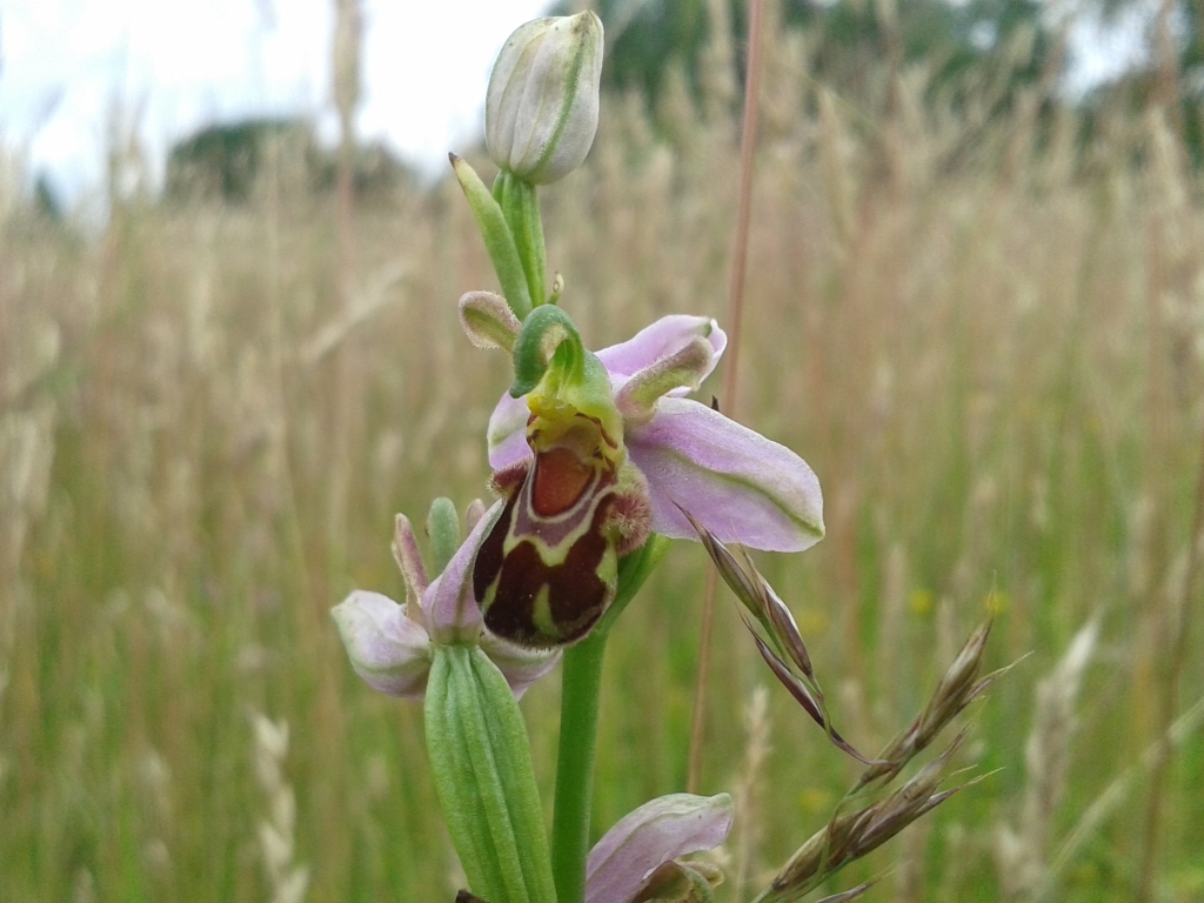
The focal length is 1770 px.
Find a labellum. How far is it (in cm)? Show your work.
Position in the image: (560, 534)
Opposite edges: (521, 644), (596, 417)
Apparent span = sqrt((596 - 521)^2 + (644 - 417)^2) = 239 px
Actual span: about 1.3 cm
Depth = focal length * actual span / apparent span = 1770 * 1.3 / 239 = 9.6 cm
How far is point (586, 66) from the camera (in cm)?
9.9
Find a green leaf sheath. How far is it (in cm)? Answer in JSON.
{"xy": [494, 239], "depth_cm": 9.9}
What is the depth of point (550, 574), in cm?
9.3
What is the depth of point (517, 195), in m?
0.100
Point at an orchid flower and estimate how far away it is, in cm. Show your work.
Position in the image: (615, 466)
Opposite edges: (500, 492), (793, 452)
Apparent span = sqrt((793 - 500)^2 + (492 - 452)^2) = 296 px
Actual span: about 1.7 cm
Depth = focal length * actual span / apparent span = 1770 * 1.7 / 296 = 10.2 cm
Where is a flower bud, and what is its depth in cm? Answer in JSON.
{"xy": [546, 98], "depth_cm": 9.9}
